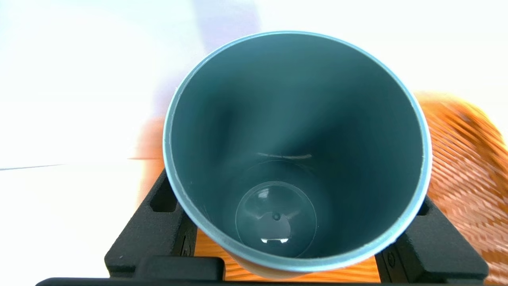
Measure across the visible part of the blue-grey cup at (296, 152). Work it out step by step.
Physical span: about 7.2 cm
Edges: (163, 152), (429, 152)
Apparent span = 429 - 163 = 266 px
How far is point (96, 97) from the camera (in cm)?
35.4
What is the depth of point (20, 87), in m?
0.366
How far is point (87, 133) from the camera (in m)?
0.330
